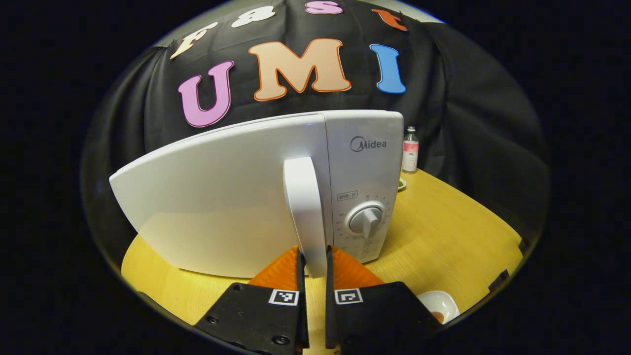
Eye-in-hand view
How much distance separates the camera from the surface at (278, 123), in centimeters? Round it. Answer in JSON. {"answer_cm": 9}
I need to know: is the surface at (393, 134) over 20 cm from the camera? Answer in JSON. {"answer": false}
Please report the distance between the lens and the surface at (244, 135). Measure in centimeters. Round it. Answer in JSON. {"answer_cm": 9}
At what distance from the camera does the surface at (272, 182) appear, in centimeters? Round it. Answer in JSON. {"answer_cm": 11}
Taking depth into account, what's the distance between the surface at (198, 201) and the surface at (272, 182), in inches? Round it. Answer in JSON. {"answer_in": 3}
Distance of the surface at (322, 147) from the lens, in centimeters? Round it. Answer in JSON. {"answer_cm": 11}
